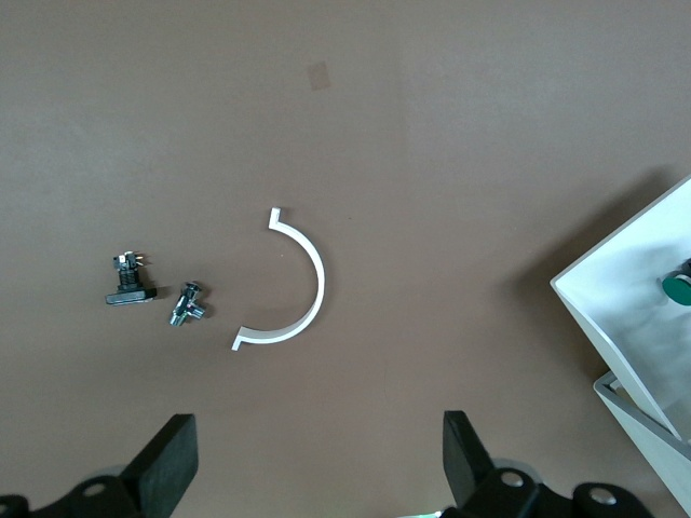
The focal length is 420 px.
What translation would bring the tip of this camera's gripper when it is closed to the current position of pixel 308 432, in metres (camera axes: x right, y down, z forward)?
(-0.048, 0.179, 0.433)

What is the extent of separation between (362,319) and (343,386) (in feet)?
0.333

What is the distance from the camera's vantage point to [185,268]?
542 mm

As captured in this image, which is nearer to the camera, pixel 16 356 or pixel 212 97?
pixel 212 97

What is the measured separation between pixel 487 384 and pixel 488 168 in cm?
30.1

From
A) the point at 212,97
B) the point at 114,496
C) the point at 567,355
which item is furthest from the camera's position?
the point at 567,355

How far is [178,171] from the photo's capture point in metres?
0.517

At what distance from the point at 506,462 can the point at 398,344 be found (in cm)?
25.4

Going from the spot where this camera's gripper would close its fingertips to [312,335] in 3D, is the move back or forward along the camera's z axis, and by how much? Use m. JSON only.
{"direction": "forward", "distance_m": 0.404}

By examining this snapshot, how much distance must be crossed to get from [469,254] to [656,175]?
0.266 meters

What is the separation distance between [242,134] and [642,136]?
0.509 m

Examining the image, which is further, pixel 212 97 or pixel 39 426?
pixel 39 426

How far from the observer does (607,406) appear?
0.609 m

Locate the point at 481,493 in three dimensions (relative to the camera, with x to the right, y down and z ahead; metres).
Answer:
(0.032, 0.056, 0.101)

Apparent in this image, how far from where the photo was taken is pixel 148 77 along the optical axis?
49.3 cm

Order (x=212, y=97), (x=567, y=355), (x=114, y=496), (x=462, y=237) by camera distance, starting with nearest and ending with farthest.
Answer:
(x=114, y=496), (x=212, y=97), (x=462, y=237), (x=567, y=355)

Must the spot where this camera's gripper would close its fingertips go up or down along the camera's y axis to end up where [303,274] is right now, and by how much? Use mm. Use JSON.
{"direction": "up", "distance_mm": 48}

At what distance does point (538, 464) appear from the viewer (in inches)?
24.59

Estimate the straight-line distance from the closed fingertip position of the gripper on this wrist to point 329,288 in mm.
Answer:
393

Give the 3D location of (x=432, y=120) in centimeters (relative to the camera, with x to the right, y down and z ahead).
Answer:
(10.4, -17.8, 51.8)

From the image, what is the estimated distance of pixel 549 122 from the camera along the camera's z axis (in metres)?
0.524

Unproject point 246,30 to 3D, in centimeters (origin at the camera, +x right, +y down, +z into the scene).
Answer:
(-12.0, -27.4, 48.7)

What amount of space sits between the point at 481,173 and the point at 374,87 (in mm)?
171

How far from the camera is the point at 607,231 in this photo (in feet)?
1.835

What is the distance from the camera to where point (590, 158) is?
1.758 feet

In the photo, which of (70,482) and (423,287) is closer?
(423,287)

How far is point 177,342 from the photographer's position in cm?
56.2
